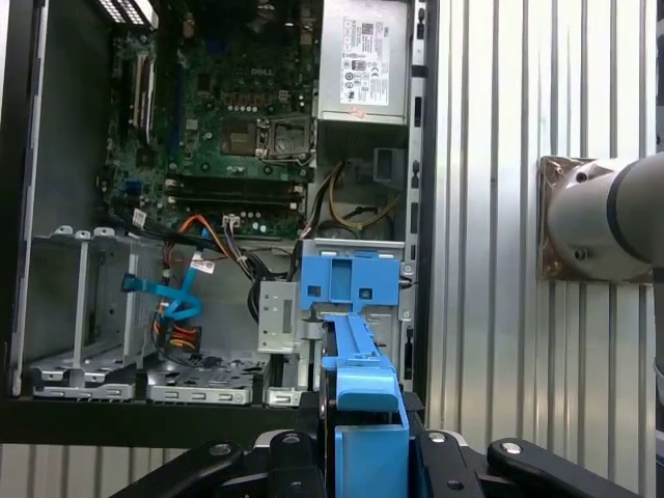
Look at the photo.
Input: Calculate the distance from the surface at [615, 403] to the blue bracket at [363, 406].
Output: Straight line: 21.9 inches.
Input: Where along the depth axis is the blue bracket at [363, 406], counting from the camera?
Output: 4.8 inches from the camera.
Input: The surface at [237, 330] — depth?
Output: Depth: 19.8 inches.
Input: Depth of the surface at [441, 455] from the viewer?
Output: Around 4.1 inches.
Input: Depth reading at the surface at [453, 468]?
Output: Looks like 3.8 inches.
Input: Please determine how far apart the surface at [453, 468] and the surface at [602, 310] are.
Output: It comes to 21.2 inches.
Input: Range to the surface at [176, 239]?
Output: I'd say 17.0 inches.
Input: Say which is nearer to the lens: the surface at [70, 134] or the surface at [615, 403].
Output: The surface at [70, 134] is nearer the lens.
